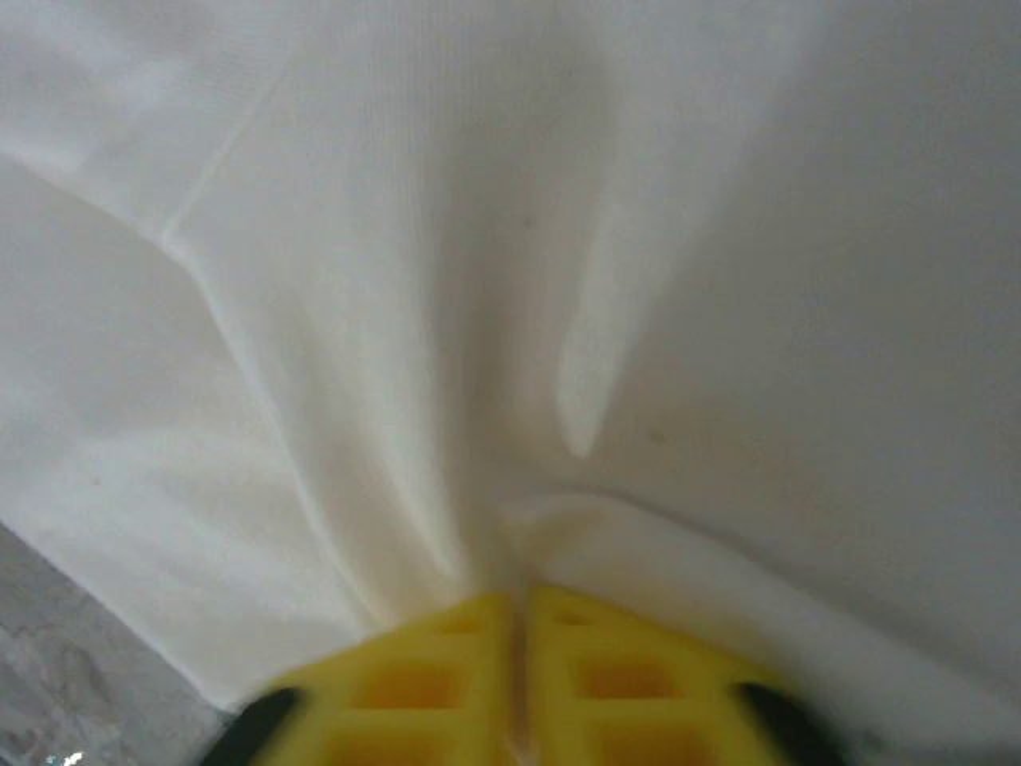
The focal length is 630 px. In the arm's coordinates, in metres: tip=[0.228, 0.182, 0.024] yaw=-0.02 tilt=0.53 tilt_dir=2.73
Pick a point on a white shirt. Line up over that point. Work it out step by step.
White shirt: at (479, 240)
Where the gripper would land: (540, 596)
Offset right in the image ≈ -0.009 m
Offset up in the image ≈ 0.055 m
Image right, in the arm's axes = (cos(yaw), sin(yaw)) = (cos(-0.02), sin(-0.02)) = (1.000, -0.020)
Image up, in the arm's axes = (-sin(yaw), cos(yaw)) = (0.020, 1.000)
Move = offset right · image right + offset up · image up = -0.009 · (1.000, -0.020) + 0.055 · (0.020, 1.000) = (-0.008, 0.055) m
Target = tip + move = (0.228, 0.182) + (-0.008, 0.055) = (0.220, 0.237) m
Length of the move = √((-0.008)² + 0.055²) = 0.056 m
Lined up already (within 0.02 m)? 0.056 ≥ 0.02, so no
